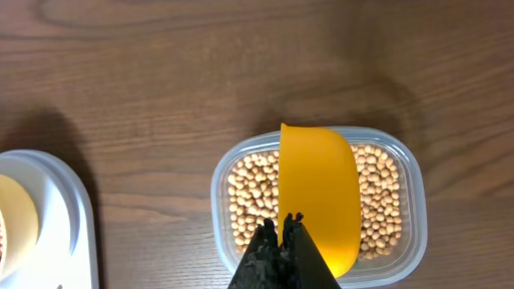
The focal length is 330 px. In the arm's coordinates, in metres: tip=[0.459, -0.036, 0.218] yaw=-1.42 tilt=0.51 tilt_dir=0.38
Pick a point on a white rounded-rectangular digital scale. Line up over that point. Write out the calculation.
White rounded-rectangular digital scale: at (51, 288)
Going straight down, the gripper lands at: (301, 183)
Offset right in the image ≈ -0.259 m
Offset up in the image ≈ -0.112 m
Image right, in the arm's axes = (cos(yaw), sin(yaw)) = (cos(-1.42), sin(-1.42)) = (0.150, -0.989)
Image up, in the arm's axes = (-sin(yaw), cos(yaw)) = (0.989, 0.150)
Move = offset right × image right + offset up × image up = -0.259 × (0.150, -0.989) + (-0.112) × (0.989, 0.150) = (-0.150, 0.239) m
Target = tip + move = (0.459, -0.036) + (-0.150, 0.239) = (0.309, 0.203) m
Distance to move = √((-0.150)² + 0.239²) = 0.282 m
Lined up before moving (within 0.02 m)? 0.282 ≥ 0.02, so no
